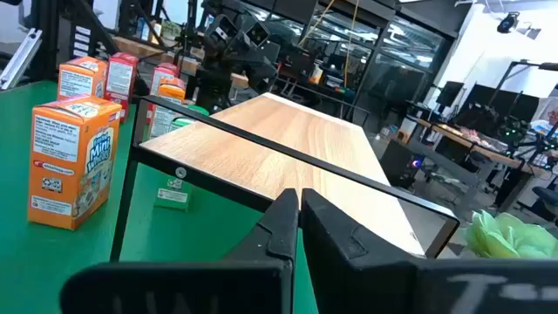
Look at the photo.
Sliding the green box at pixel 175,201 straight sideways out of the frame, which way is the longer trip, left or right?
right
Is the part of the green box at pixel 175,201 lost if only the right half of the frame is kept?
yes
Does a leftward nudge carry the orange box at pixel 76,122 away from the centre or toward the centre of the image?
away from the centre
